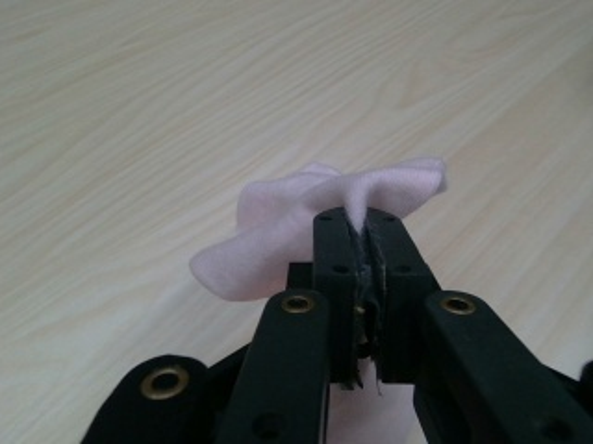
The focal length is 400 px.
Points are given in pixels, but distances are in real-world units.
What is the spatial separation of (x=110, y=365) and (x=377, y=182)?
0.519 feet

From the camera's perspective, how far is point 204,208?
24.4 centimetres

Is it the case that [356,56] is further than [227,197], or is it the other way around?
[356,56]

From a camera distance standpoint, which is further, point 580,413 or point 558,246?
point 558,246

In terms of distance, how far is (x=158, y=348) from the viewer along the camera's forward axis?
202 millimetres

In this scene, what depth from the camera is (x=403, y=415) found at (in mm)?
185

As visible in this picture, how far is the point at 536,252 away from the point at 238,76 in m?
0.237

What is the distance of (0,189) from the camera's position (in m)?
0.250

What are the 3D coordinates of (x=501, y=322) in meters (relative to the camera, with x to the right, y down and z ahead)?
(0.035, 0.017, 0.066)

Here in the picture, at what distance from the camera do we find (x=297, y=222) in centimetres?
14.7

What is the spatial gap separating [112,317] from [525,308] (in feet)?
0.719

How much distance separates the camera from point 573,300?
0.704ft

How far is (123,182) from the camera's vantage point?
0.253m

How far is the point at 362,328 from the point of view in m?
0.085

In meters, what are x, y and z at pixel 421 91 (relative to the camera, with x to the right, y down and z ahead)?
(0.095, -0.099, 0.299)

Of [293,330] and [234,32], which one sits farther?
[234,32]

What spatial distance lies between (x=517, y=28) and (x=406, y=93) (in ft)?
0.473

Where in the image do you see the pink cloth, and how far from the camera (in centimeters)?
(297, 226), 14.7 centimeters
